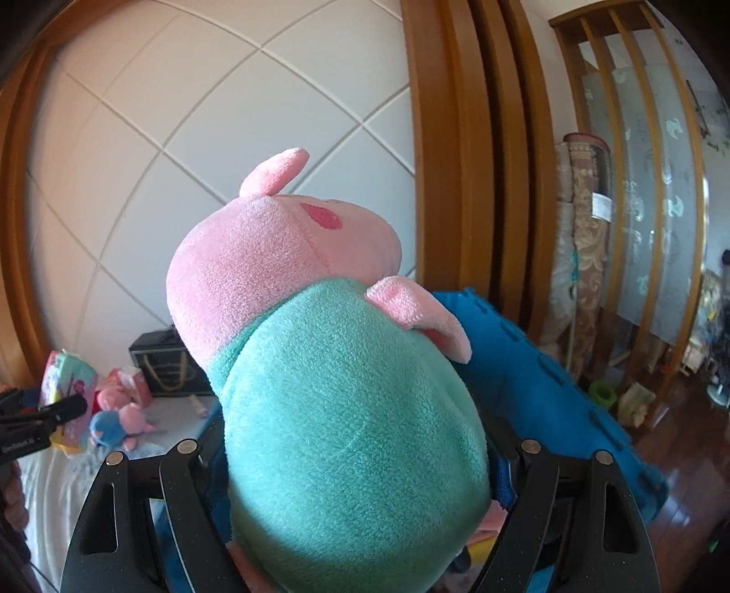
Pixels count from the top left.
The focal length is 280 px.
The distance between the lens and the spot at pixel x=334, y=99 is sixty-three centimetres.
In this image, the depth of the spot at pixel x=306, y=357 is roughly seven centimetres.
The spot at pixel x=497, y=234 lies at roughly seventy-six centimetres from the camera.
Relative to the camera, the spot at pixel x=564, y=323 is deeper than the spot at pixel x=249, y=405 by seventy-nine centimetres.
